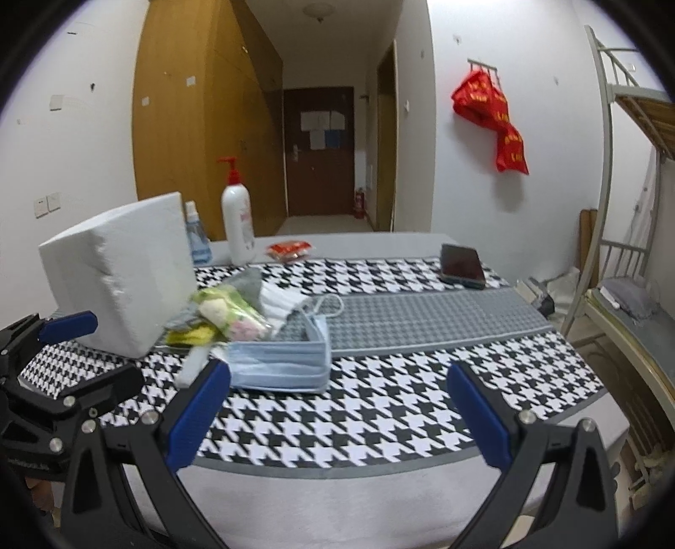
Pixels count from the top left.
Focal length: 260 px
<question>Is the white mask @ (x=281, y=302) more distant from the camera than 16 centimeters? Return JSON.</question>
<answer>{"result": true}</answer>
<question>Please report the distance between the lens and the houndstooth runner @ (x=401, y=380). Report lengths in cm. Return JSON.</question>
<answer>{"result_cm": 21.9}</answer>
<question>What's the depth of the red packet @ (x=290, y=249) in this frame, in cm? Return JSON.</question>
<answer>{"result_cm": 45.4}</answer>
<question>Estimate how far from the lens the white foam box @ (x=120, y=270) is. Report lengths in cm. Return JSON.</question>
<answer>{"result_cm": 19.5}</answer>
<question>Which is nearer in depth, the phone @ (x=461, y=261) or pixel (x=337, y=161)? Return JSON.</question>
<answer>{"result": "phone @ (x=461, y=261)"}</answer>
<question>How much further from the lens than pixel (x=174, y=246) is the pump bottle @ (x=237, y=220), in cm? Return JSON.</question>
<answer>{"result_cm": 11.3}</answer>
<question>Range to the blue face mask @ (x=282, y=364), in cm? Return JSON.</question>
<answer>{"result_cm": 20.5}</answer>
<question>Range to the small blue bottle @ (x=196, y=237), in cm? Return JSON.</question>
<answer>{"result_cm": 45.2}</answer>
